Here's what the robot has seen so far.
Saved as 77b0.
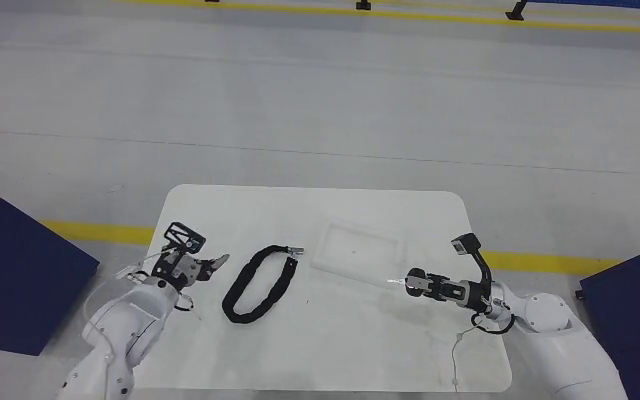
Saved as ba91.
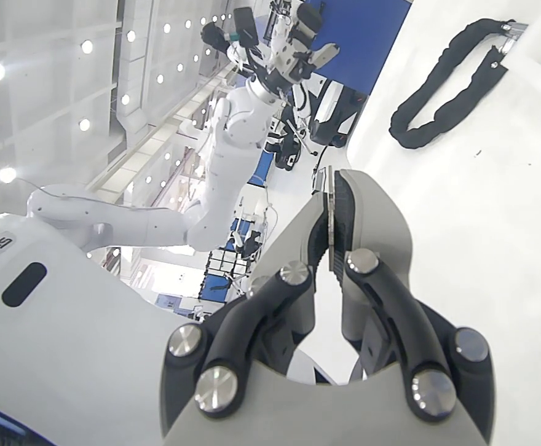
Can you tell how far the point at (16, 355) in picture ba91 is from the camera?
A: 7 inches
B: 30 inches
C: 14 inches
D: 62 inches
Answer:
C: 14 inches
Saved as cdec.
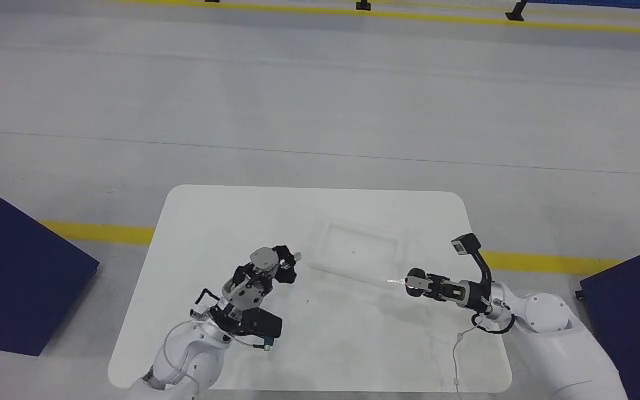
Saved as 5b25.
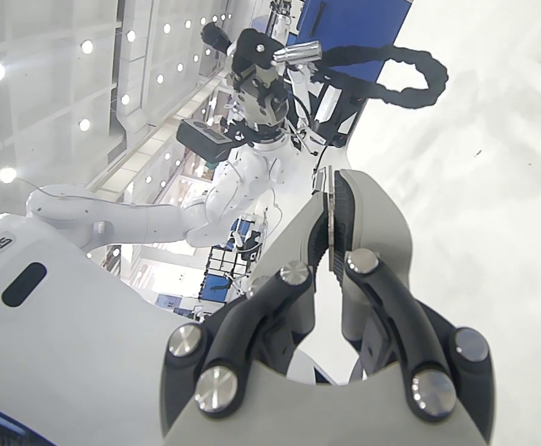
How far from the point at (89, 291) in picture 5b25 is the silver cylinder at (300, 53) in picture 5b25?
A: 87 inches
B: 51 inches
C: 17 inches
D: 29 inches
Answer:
C: 17 inches
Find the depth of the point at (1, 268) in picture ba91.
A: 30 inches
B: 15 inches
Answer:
B: 15 inches
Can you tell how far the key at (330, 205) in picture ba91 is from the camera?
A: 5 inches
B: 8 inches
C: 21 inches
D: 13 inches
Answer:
A: 5 inches
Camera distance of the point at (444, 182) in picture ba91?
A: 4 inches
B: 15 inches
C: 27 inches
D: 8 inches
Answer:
B: 15 inches
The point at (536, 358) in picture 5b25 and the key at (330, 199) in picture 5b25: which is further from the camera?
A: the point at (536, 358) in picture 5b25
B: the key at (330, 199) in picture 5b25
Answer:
A: the point at (536, 358) in picture 5b25
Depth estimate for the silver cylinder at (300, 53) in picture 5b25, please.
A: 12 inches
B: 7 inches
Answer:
A: 12 inches
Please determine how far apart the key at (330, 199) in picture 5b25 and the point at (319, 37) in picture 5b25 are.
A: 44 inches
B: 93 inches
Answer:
A: 44 inches
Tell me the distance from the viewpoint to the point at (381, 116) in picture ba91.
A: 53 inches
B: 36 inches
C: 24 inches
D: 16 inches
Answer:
C: 24 inches
